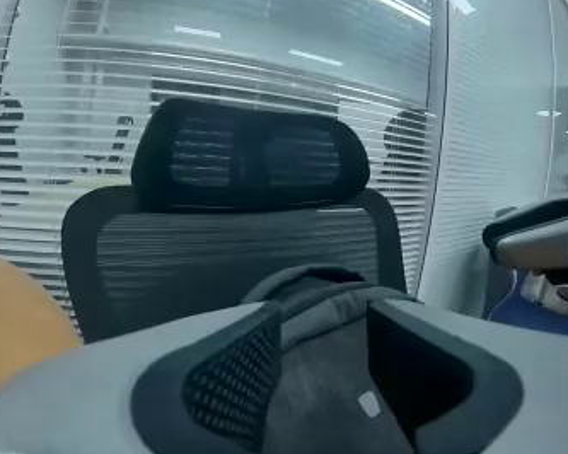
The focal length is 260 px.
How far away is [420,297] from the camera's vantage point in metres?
0.768

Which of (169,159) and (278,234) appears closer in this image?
(169,159)

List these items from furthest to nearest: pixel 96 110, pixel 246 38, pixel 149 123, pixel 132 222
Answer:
pixel 246 38 → pixel 96 110 → pixel 132 222 → pixel 149 123

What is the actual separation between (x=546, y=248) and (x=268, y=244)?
0.331 meters

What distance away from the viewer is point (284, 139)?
1.314ft

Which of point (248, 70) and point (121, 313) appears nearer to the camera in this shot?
point (121, 313)

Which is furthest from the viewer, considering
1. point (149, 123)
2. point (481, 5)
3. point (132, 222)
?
point (481, 5)

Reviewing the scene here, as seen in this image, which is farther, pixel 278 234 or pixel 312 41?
pixel 312 41

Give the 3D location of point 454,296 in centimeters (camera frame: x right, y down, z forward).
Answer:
(63.5, 28.6, 86.2)

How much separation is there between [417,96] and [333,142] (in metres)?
0.362

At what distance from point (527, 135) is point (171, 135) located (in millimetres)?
1371

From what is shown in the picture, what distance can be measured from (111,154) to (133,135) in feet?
0.163

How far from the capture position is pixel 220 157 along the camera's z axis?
354 millimetres

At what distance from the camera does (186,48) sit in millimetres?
377

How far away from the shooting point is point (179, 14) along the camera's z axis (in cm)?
35.1

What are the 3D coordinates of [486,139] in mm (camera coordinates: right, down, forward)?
(705, -286, 699)

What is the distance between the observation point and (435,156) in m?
0.635

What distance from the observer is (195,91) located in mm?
405

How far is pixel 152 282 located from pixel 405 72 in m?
0.690

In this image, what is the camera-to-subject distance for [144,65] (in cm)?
36.4

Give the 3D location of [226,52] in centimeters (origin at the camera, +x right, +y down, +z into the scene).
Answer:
(-11.4, -31.1, 40.0)

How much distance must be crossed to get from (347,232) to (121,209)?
13.73 inches

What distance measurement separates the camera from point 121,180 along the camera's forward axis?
408mm
